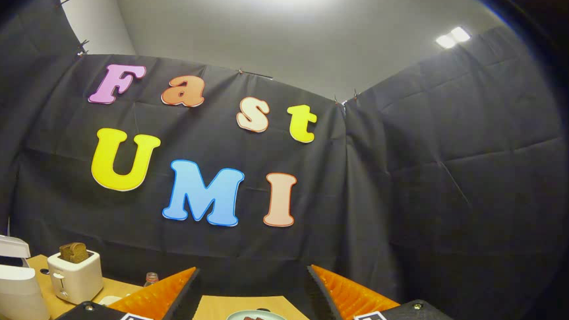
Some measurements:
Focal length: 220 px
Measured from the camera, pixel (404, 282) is 634 millimetres away.
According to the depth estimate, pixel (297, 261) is 923 millimetres from the camera.
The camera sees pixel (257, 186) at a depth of 988 millimetres.
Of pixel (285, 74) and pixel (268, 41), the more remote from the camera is pixel (285, 74).
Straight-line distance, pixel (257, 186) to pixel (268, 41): 1922 millimetres.
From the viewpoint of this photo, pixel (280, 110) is 1217 millimetres away.
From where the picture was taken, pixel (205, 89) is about 1076 millimetres away.
